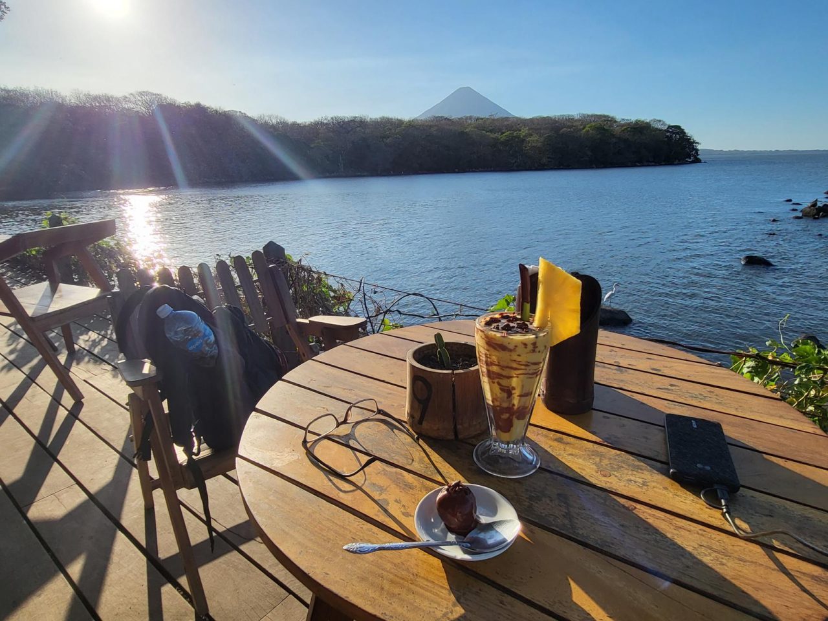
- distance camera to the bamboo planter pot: 636 millimetres
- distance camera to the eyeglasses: 709 millimetres
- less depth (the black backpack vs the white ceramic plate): the white ceramic plate
